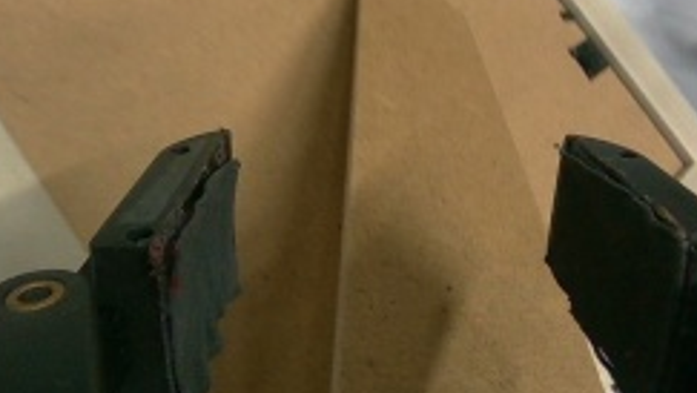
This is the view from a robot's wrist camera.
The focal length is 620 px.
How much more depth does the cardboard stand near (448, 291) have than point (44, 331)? ~7.1cm
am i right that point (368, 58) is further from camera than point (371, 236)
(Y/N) Y
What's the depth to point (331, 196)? ~16.9cm
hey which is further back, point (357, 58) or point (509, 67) point (509, 67)
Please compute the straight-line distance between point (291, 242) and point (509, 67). ~11.1cm
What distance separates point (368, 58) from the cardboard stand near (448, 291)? ~7.4cm
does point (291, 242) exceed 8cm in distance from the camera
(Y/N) Y
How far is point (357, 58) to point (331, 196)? ~4.0cm
